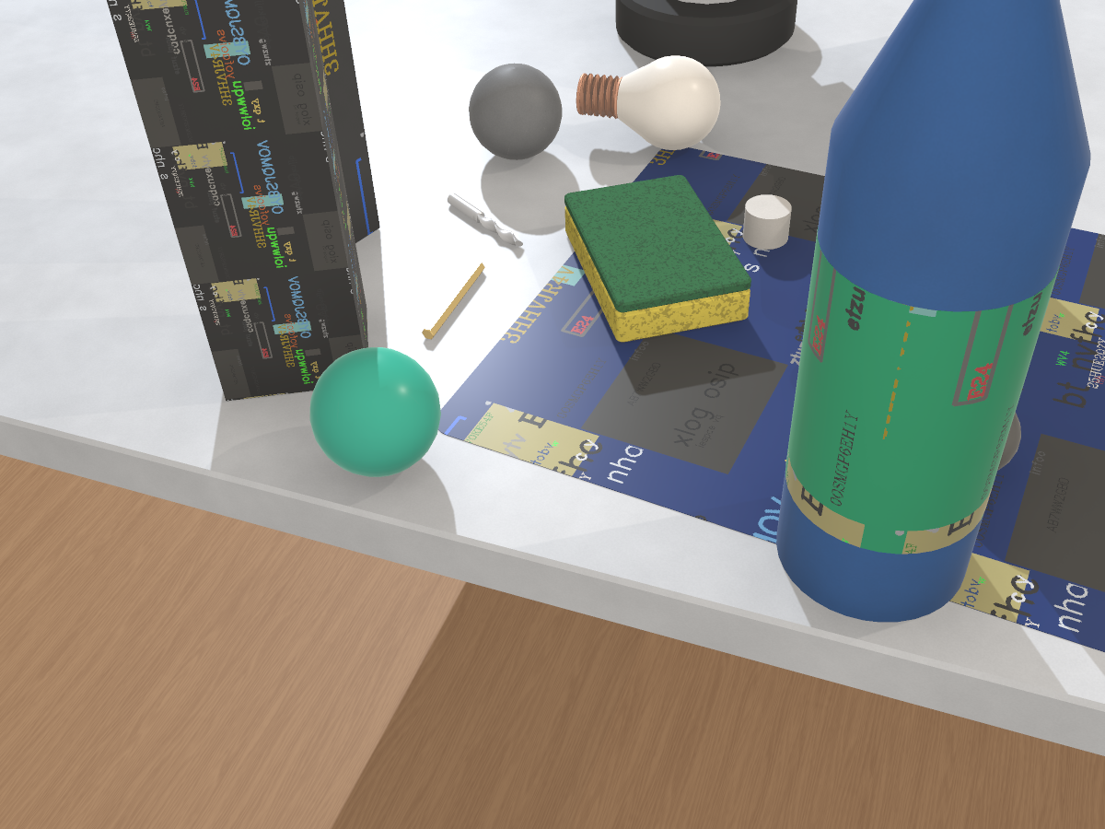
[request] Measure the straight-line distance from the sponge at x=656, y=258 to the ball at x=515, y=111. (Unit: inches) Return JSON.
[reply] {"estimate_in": 6}
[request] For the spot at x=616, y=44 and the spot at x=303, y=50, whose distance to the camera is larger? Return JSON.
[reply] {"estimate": "spot at x=616, y=44"}
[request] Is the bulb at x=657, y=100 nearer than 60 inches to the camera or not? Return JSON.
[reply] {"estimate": true}
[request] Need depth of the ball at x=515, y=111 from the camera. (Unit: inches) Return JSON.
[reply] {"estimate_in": 27}
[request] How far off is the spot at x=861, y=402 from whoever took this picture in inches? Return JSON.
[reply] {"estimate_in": 15}
